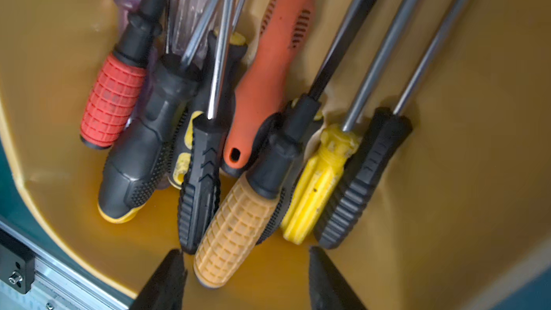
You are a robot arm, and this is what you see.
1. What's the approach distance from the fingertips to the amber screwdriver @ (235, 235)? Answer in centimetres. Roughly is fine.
Roughly 2 cm
